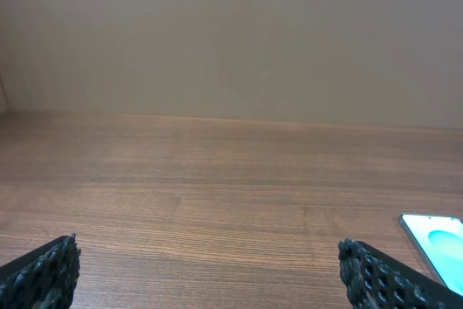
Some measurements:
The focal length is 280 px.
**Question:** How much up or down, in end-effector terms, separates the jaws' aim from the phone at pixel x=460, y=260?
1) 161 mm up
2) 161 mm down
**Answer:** 2

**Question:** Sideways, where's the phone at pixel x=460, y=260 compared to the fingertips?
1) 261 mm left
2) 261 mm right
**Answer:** 2

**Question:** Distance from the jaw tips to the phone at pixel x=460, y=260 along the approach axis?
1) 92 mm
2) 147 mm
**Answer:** 2

